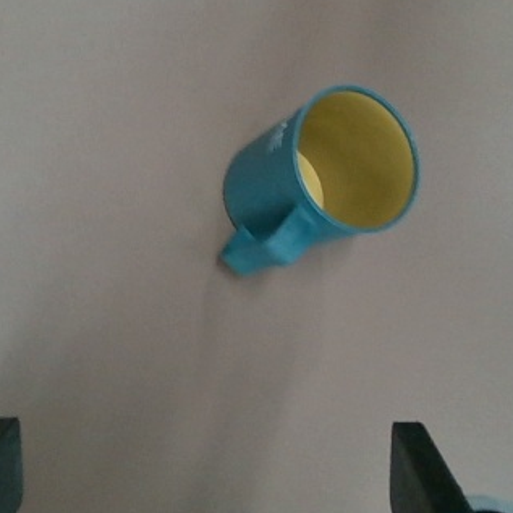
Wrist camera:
I'm curious how wide the cup seen at (x=330, y=173) is. I need it in inches. Round it. Digits only.
3
Tell me the distance from the viewpoint to the cup seen at (x=330, y=173). I need it in inches. Round it. Digits only.
16
Along its longest axis, how long is the cup seen at (x=330, y=173), in inches? Round it. Digits only.
5
